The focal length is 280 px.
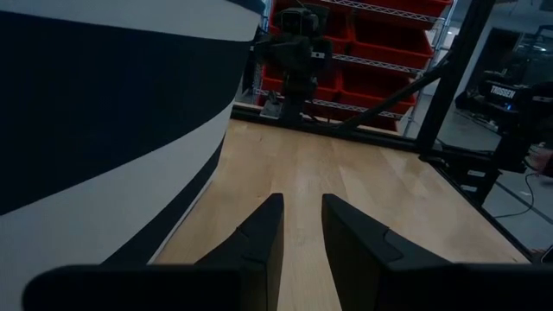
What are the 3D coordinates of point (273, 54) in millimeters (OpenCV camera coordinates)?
(-10, -202, 545)

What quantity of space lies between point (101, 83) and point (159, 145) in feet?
0.22

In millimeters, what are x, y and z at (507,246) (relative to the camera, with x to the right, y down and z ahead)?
(351, 136, 425)

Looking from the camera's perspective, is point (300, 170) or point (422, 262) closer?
point (422, 262)

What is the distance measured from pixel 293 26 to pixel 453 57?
15.62 inches

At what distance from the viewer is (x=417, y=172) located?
2.138 feet

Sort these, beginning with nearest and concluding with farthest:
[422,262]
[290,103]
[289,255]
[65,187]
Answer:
[422,262], [65,187], [289,255], [290,103]

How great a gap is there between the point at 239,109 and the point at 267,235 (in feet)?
2.49

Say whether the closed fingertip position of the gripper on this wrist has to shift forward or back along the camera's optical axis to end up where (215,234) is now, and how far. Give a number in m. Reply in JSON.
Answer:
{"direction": "forward", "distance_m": 0.221}

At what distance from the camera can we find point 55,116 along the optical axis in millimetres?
96

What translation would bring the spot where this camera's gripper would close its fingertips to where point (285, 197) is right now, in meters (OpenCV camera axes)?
(0.000, 0.042, 0.329)

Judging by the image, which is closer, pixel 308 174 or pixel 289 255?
pixel 289 255

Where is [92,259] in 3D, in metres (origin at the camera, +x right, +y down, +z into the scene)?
(-0.095, 0.052, 0.142)

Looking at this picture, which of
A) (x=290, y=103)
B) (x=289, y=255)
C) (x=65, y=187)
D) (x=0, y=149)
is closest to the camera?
(x=0, y=149)

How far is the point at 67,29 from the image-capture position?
88mm

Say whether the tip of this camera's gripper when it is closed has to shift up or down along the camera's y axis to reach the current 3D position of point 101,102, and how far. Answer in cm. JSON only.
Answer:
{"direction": "up", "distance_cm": 4.2}

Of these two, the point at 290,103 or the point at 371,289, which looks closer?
the point at 371,289

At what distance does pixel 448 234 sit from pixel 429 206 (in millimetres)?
83

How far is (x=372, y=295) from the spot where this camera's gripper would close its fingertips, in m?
0.05

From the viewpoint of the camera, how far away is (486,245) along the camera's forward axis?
415mm

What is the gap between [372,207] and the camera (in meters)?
0.46

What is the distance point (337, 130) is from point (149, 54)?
68.7 centimetres

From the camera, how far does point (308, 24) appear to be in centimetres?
59.0

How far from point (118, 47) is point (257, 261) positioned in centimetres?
10.2

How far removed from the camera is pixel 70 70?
0.10m

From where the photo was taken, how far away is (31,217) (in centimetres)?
10.2

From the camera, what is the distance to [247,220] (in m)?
0.08
